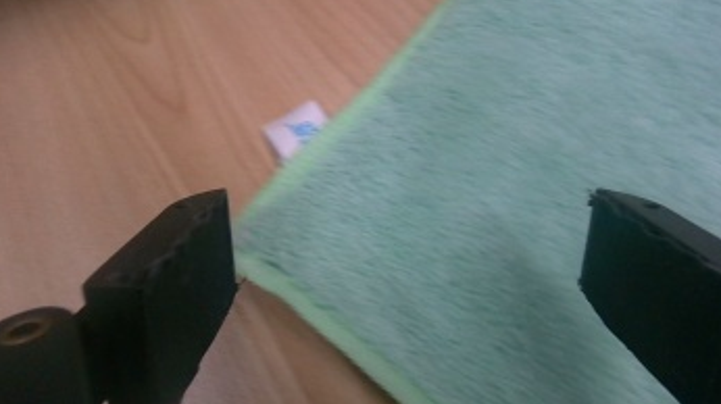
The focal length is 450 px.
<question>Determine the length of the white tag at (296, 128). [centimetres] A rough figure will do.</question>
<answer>2 centimetres</answer>
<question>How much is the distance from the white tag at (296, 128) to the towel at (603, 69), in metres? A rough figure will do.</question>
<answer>0.11 metres</answer>
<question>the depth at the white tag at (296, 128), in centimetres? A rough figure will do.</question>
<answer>15 centimetres</answer>
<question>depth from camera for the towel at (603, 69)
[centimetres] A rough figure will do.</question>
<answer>15 centimetres</answer>
